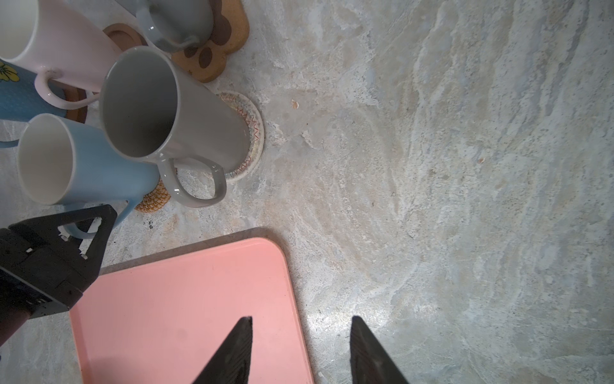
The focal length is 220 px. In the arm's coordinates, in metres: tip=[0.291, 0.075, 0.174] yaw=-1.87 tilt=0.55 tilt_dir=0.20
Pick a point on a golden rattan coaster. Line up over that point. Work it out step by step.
Golden rattan coaster: pixel (153, 199)
Spot straight below the gripper: (332, 254)
Offset right in the image: about -0.255 m
Offset up in the image: about 0.063 m
Image right, in the arm's axes = (cos(yaw), sin(yaw)) = (cos(-1.87), sin(-1.87)) = (-0.295, -0.956)
Image up, in the arm's axes = (-sin(yaw), cos(yaw)) = (0.956, -0.295)
Move = offset right * image right + offset up * image up = -0.255 * (-0.295, -0.956) + 0.063 * (0.956, -0.295) = (0.135, 0.225) m
Target = tip + move = (0.291, 0.075) + (0.135, 0.225) = (0.426, 0.300) m
Length of the move = sqrt(0.135^2 + 0.225^2) = 0.262 m
Lined up before the move (within 0.02 m)? 0.262 >= 0.02, so no
